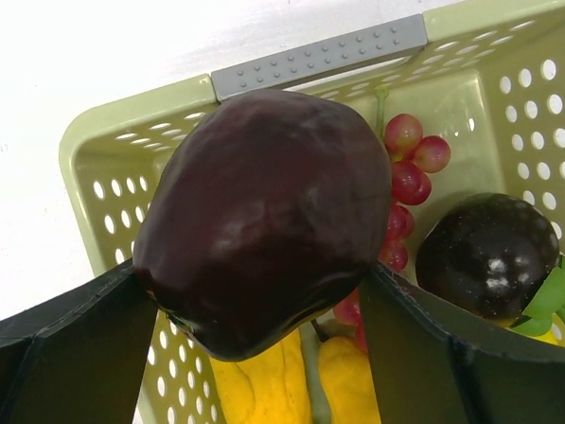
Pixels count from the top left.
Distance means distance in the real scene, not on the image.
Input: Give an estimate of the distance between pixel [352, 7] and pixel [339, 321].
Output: Approx. 17.6 cm.
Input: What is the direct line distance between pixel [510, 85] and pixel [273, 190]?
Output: Approx. 16.4 cm.
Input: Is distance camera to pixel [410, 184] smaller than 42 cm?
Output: Yep.
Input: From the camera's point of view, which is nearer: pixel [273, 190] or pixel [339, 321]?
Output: Pixel [273, 190].
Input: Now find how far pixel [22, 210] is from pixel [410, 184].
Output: Approx. 22.7 cm.
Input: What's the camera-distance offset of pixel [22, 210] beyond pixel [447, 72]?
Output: Approx. 3.3 cm.
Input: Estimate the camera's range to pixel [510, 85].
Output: Approx. 20.0 cm.
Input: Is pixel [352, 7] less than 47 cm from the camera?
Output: Yep.
